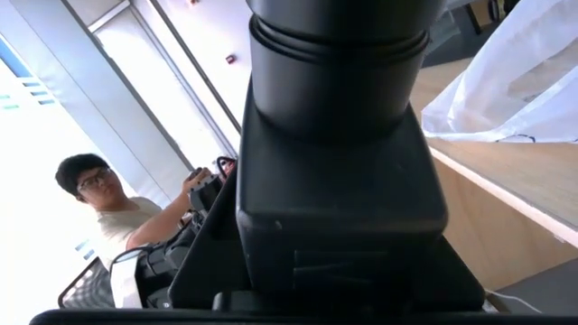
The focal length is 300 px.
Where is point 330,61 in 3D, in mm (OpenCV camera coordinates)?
(8, -18, 50)

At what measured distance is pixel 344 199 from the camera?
5.5 centimetres

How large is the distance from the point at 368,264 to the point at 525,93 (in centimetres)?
48.6

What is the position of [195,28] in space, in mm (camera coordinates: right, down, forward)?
(-887, -1334, 2886)

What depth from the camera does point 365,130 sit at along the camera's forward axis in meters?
0.06

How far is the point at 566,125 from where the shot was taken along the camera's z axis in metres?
0.26

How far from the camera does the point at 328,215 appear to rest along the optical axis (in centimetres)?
5.3

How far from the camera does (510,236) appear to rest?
1048 millimetres

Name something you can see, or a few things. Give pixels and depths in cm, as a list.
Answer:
- bag [523,81]: 41.5 cm

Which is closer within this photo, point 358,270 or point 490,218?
point 358,270

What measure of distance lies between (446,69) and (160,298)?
0.78 m

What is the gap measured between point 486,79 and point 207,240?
461mm

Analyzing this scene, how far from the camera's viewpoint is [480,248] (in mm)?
1083

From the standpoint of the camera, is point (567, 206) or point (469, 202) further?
point (469, 202)

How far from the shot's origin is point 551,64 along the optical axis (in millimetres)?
407

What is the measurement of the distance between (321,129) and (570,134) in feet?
1.03

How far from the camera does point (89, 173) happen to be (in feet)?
4.01

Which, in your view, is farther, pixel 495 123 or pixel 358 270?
pixel 495 123
